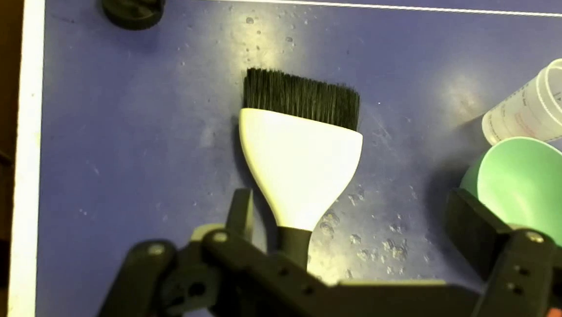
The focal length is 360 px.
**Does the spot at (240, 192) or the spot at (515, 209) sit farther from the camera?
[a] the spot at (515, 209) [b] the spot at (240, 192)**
a

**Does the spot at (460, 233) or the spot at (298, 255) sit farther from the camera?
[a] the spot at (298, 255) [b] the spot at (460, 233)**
a

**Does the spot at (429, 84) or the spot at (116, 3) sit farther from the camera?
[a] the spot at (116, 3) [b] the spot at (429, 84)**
b

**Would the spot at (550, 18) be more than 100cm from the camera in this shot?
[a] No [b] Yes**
a

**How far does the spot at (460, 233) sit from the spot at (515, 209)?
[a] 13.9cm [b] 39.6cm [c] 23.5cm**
b

